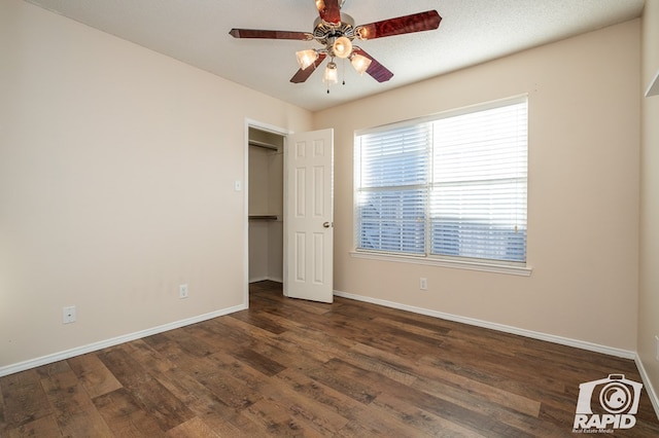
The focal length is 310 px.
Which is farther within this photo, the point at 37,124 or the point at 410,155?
the point at 410,155

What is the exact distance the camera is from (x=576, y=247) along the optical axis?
101 inches

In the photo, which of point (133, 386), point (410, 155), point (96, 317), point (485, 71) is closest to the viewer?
point (133, 386)

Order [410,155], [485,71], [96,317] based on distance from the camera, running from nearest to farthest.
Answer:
[96,317] → [485,71] → [410,155]

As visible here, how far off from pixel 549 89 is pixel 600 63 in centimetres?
35

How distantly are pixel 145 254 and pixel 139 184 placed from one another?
636 mm

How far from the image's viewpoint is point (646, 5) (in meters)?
2.09

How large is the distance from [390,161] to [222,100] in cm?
206

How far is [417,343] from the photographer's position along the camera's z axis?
2.63m

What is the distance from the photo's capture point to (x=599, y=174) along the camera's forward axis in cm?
245

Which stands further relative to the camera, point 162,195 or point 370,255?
point 370,255

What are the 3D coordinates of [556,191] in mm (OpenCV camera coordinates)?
(1955, -235, 2637)

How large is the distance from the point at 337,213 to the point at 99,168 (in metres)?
2.64

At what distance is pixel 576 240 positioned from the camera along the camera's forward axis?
2.56m

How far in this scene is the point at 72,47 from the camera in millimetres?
2379

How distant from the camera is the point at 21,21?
2.16 metres

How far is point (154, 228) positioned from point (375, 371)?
90.2 inches

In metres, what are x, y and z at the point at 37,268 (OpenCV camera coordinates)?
(-2.13, 0.36, 2.23)

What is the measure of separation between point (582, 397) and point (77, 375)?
10.7ft

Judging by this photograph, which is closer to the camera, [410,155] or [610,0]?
[610,0]

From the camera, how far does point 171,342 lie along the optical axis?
2656mm

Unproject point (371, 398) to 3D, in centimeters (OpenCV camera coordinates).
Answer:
(25, 109, 185)

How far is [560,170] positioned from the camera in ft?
8.58
